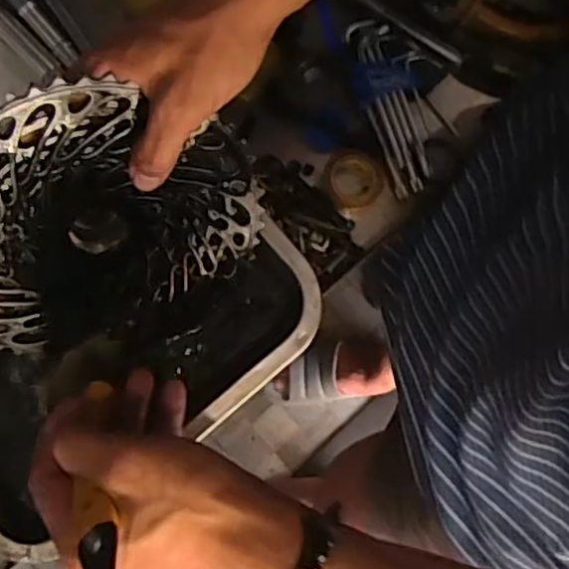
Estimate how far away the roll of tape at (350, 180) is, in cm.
47.1
